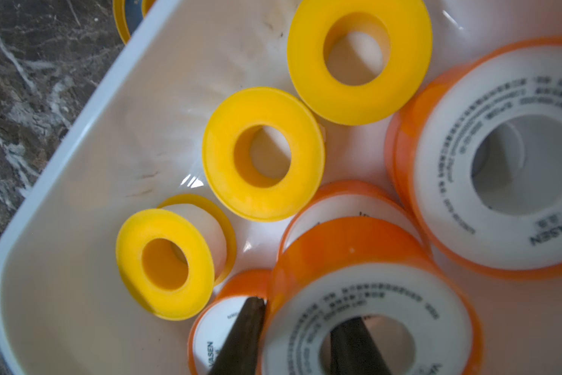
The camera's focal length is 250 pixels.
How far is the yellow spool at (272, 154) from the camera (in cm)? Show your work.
True span: about 5.6 cm
Edge pixels: (202, 154), (325, 154)
Span in the image = 325 - 202 = 123 px
Depth = focal length * true span / span in the image = 250 * 5.6 / 123 = 11.4 cm
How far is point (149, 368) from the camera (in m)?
0.135
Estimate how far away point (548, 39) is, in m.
0.073
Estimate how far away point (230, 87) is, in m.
0.126
